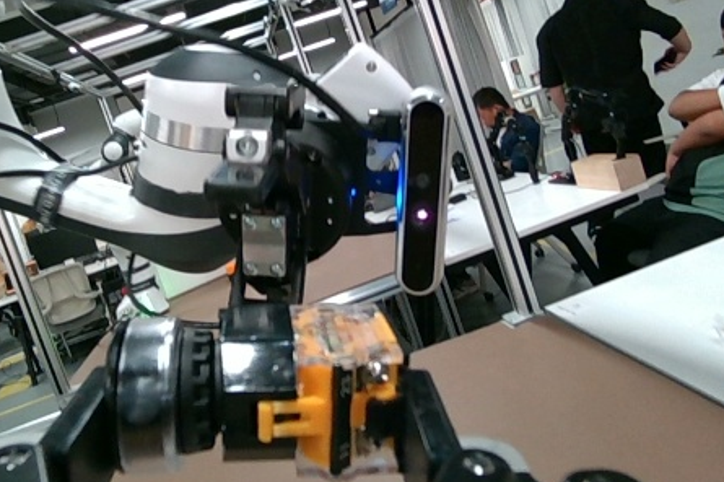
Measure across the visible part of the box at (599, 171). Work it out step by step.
Physical size ≈ 23.5 cm
Edges: (573, 171), (643, 171)
Size in pixels = 643 - 573 = 70 px
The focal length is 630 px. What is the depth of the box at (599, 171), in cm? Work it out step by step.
Distance from the camera = focal length × physical size / size in pixels = 630 × 23.5 / 70 = 211.5 cm
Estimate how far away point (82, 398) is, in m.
0.137
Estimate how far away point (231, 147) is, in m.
0.269
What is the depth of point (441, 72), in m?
1.220
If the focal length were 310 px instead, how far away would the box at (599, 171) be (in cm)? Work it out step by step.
Distance from the camera = focal length × physical size / size in pixels = 310 × 23.5 / 70 = 104.1 cm
